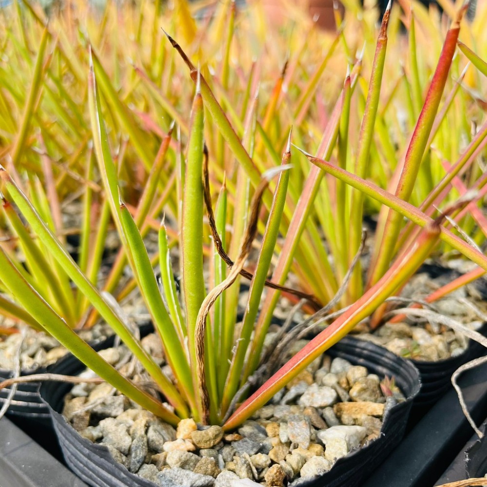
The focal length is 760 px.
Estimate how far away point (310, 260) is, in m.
0.31
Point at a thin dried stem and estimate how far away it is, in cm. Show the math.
Position in the image: (220, 246)
Opposite edges: (204, 146), (315, 307)
Span in pixels = √((315 - 204)² + (307 - 146)²) = 196 px
Real span ≈ 5.5 cm
Distance from the camera = focal length × real span / span in pixels = 760 × 5.5 / 196 = 21.3 cm
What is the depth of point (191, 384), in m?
0.26
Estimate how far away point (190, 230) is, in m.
0.22
